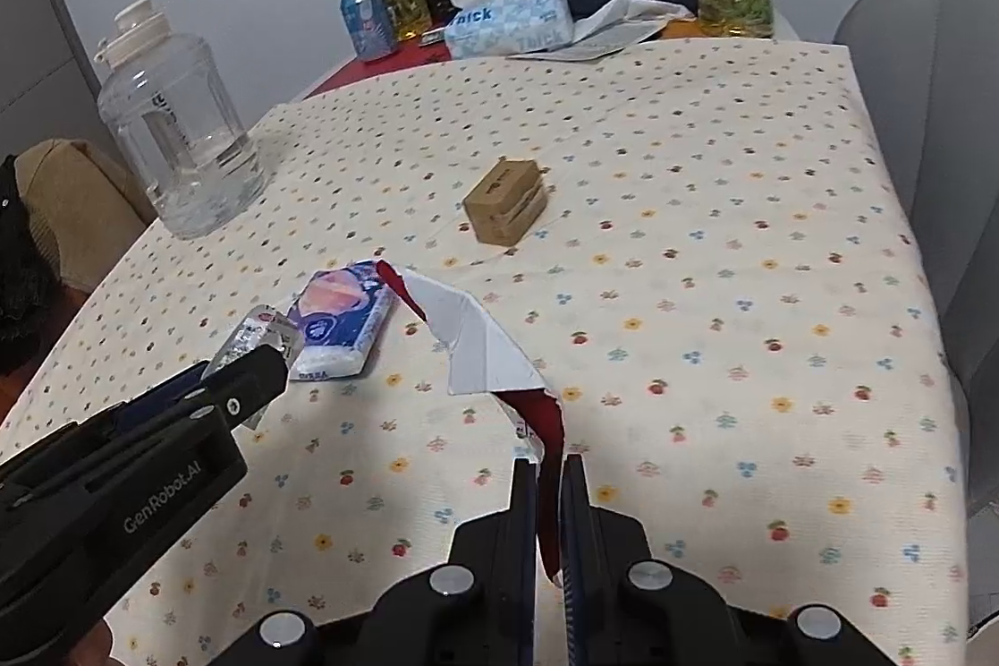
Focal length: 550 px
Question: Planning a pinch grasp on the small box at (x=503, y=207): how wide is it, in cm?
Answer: About 4.0 centimetres.

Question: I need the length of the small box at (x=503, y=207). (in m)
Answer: About 0.056 metres.

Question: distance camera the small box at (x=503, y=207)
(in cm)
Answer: About 30.2 centimetres.

